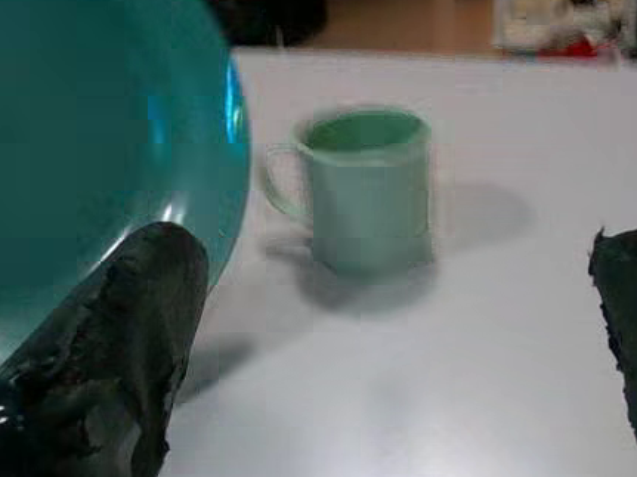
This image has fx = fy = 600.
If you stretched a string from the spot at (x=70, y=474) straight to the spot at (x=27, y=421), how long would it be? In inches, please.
0.3 in
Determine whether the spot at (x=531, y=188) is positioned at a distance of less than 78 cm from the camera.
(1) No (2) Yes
(2) Yes
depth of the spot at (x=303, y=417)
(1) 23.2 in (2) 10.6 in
(2) 10.6 in
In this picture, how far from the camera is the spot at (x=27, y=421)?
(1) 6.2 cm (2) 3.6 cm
(1) 6.2 cm
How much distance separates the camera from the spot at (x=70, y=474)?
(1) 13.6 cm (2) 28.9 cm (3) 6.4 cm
(3) 6.4 cm
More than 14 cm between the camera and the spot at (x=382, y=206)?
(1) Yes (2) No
(1) Yes
